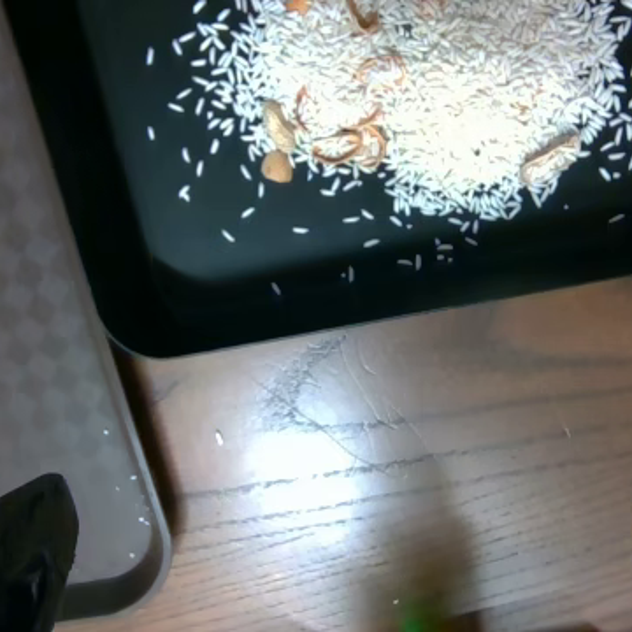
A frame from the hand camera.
**Question:** The black tray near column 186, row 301 within 50 cm of the fingers' ends?
[A] No [B] Yes
**Answer:** B

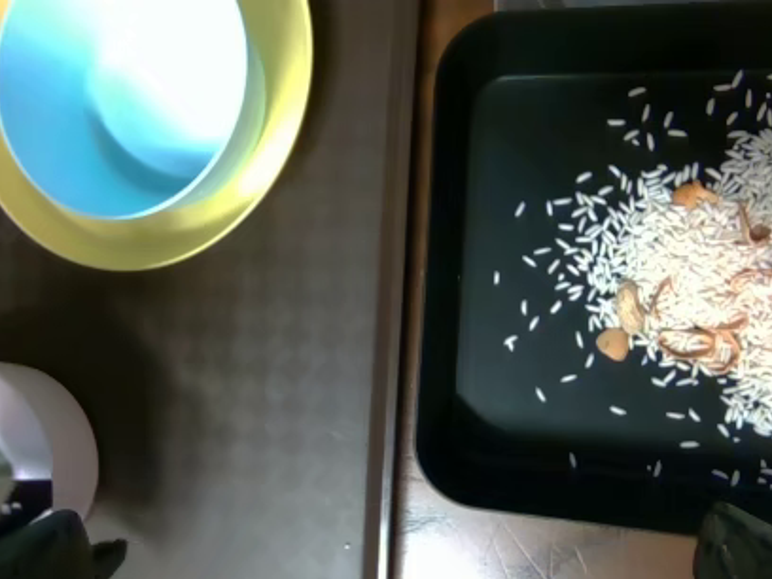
**Question:** The black tray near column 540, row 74 within 16 cm of the fingers' ends?
[A] Yes [B] No
**Answer:** B

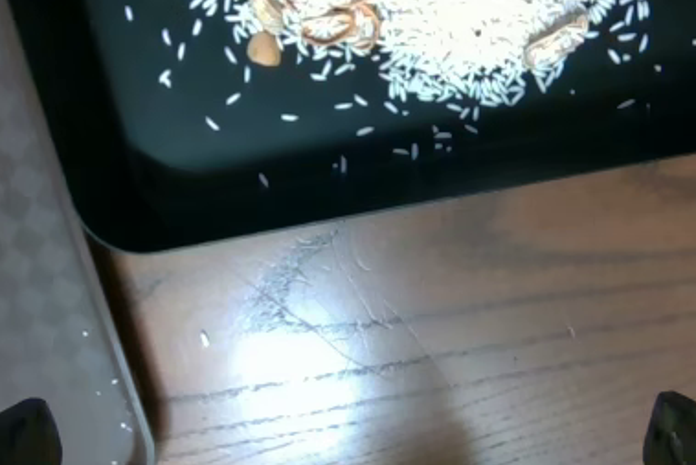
**Question:** The black tray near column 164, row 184 within 39 cm of the fingers' ends?
[A] Yes [B] No
**Answer:** A

